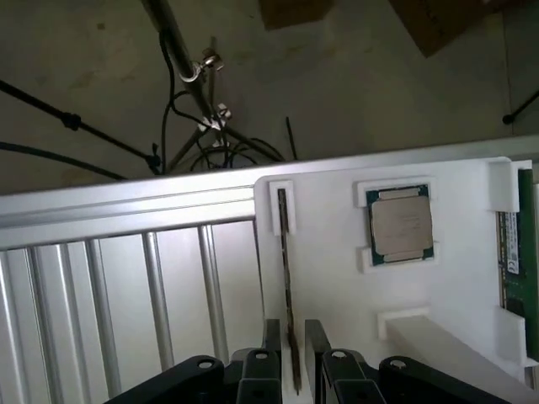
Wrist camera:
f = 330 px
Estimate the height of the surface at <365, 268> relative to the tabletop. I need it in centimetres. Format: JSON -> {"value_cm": 1.6}
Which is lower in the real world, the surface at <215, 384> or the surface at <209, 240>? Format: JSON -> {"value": "surface at <209, 240>"}
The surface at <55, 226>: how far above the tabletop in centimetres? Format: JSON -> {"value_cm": 0.0}
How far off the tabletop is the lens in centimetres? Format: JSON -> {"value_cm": 24.0}
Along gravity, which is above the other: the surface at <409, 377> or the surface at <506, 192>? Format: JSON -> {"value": "surface at <409, 377>"}
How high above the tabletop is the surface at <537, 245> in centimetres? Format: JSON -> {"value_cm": 3.7}
